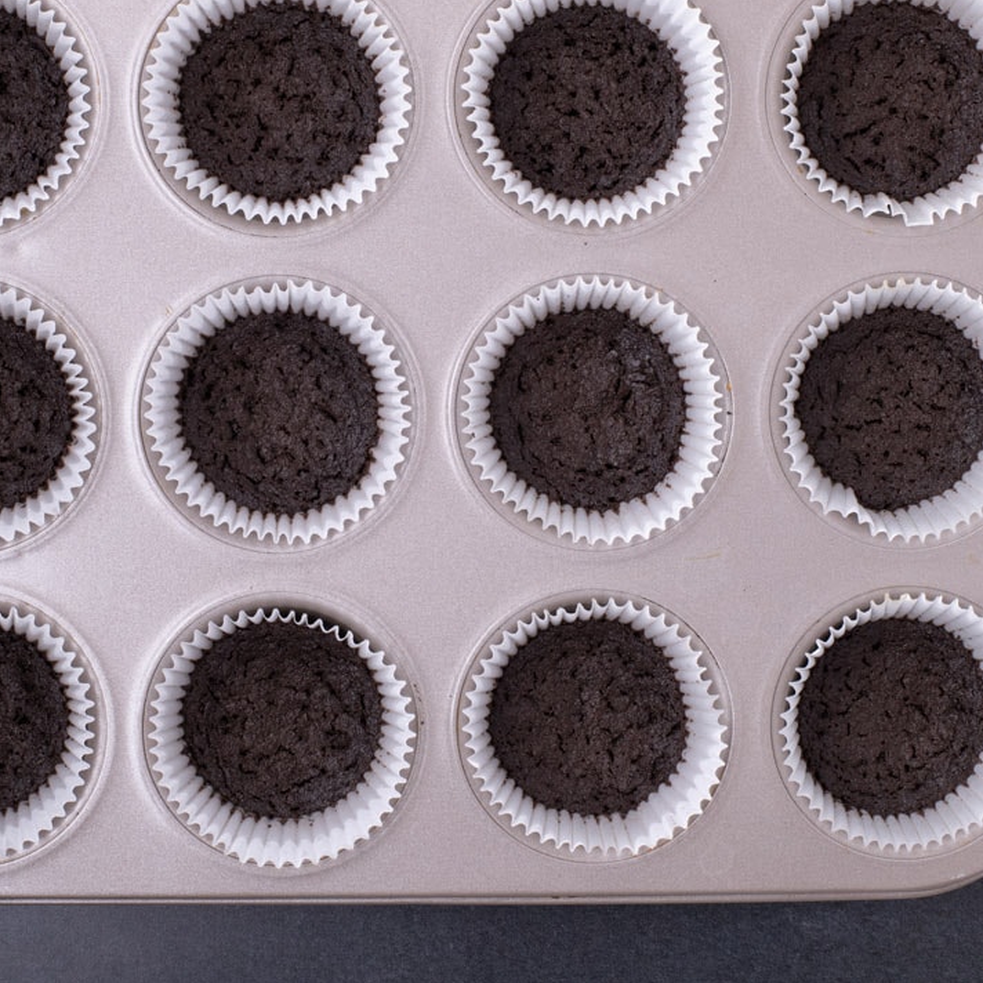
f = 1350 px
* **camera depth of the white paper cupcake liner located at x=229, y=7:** 36.7 cm
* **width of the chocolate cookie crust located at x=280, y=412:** 5.4 cm
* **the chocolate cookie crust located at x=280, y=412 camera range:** 36.9 cm
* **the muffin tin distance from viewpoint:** 36.0 cm
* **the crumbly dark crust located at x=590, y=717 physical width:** 5.4 cm
